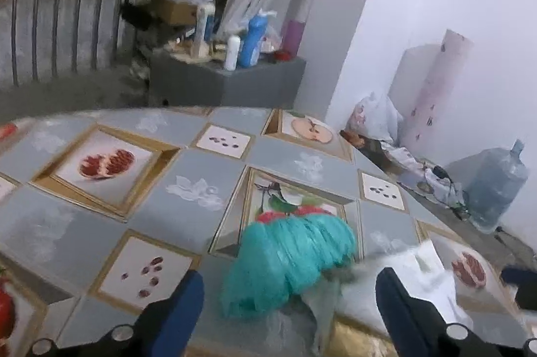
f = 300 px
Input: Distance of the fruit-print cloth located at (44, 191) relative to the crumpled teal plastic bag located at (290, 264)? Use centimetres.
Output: My estimate is 24.4cm.
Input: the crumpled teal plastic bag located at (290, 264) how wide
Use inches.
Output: Roughly 2.1in.
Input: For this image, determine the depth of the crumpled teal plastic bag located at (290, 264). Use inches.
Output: The camera is 7.2in from the crumpled teal plastic bag located at (290, 264).
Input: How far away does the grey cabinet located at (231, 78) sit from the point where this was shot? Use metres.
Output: Somewhere near 0.824m.
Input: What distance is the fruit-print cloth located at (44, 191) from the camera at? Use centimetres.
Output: About 21.8cm from the camera.
